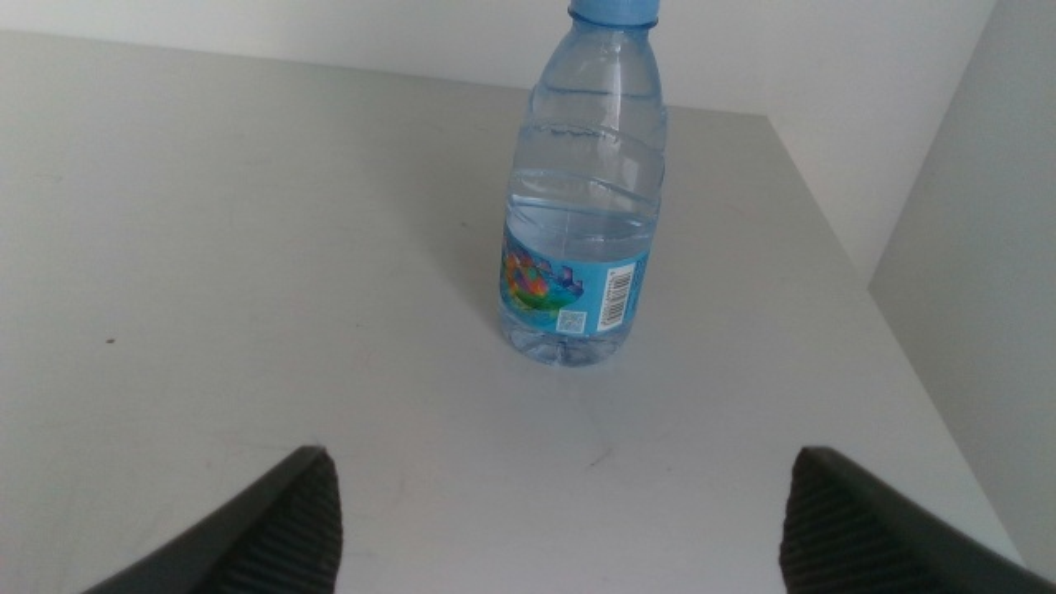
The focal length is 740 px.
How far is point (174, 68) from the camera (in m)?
0.568
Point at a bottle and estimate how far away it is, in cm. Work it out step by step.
Position in the image: (588, 157)
Edges: (512, 170), (661, 189)
Span in the image = √((661 - 512)² + (189 - 170)²) = 150 px
Real span ≈ 6.1 cm
Distance = focal length · real span / span in the image = 740 · 6.1 / 150 = 30.1 cm
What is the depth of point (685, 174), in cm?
51.6
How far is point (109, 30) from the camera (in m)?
0.597
